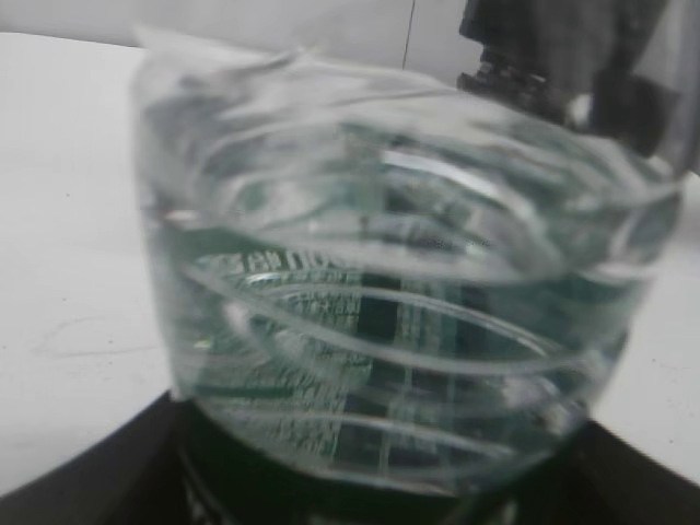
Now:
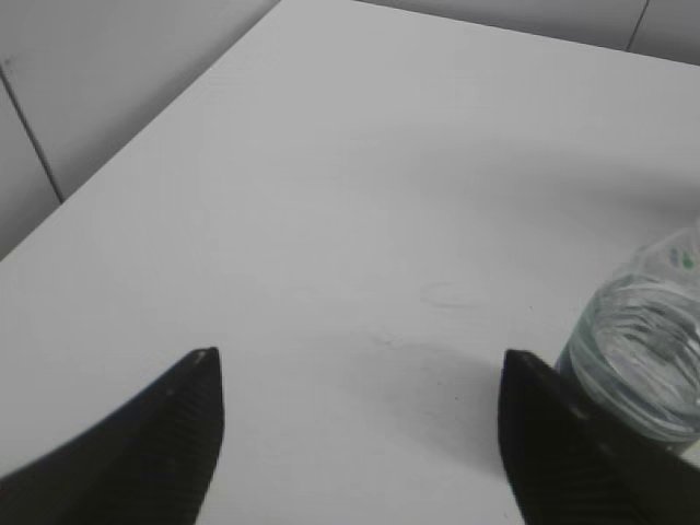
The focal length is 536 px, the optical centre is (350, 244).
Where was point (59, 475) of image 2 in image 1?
on the gripper
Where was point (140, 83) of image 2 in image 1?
out of view
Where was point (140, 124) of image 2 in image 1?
out of view
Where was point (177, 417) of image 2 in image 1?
on the gripper
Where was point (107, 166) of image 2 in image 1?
out of view
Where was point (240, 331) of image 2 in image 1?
out of view
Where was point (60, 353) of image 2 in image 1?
out of view
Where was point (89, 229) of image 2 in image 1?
out of view
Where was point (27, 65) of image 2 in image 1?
out of view
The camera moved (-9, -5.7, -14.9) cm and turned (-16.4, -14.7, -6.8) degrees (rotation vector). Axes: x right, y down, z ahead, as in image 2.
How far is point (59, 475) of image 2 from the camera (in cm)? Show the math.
Match in image 1: it moves with the camera, so can't triangulate
Depth by eye ≈ 7.1 cm
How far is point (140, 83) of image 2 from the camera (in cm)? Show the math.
Match in image 1: out of view, so can't triangulate
Depth by eye ≈ 47.2 cm
